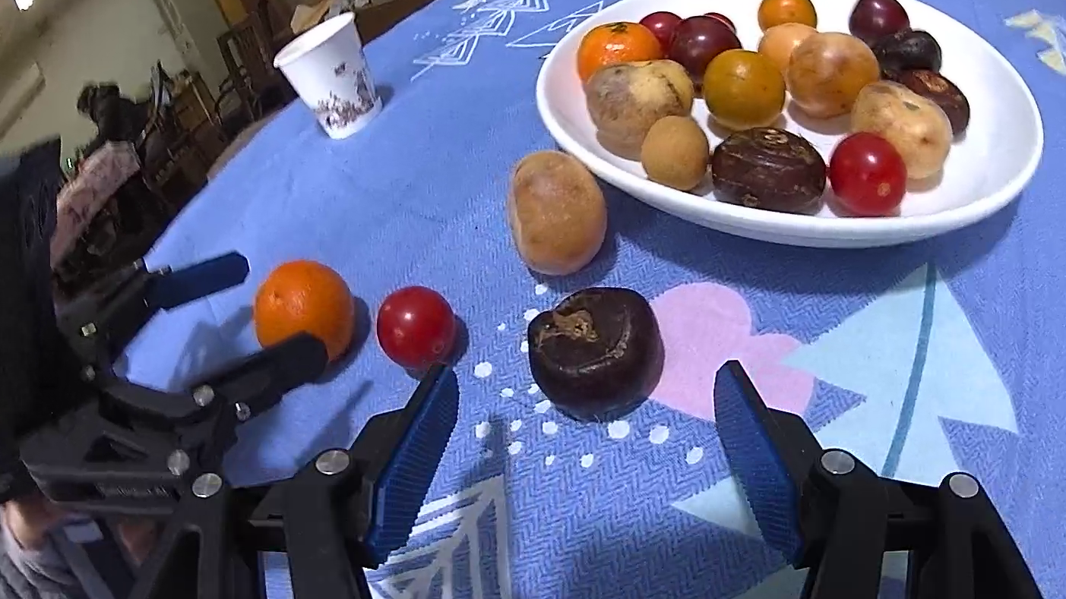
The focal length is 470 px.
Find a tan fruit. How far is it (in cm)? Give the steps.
Pixel: (557, 212)
Endpoints: (537, 152), (576, 271)
Span in pixels = √((576 - 537)² + (271 - 152)²) = 125 px
True span ≈ 4.3 cm
Distance from the camera = focal length · true span / span in pixels = 470 · 4.3 / 125 = 16.2 cm
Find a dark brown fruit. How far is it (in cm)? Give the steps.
Pixel: (594, 351)
Endpoints: (532, 374), (661, 335)
Span in pixels = √((661 - 532)² + (374 - 335)²) = 135 px
True span ≈ 4.0 cm
Distance from the camera = focal length · true span / span in pixels = 470 · 4.0 / 135 = 13.9 cm
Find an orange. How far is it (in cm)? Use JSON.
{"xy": [304, 311], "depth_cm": 15.4}
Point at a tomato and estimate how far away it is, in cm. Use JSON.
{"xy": [416, 326], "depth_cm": 15.1}
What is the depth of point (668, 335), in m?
0.152
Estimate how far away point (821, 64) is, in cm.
16.9
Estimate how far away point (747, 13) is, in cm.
27.8
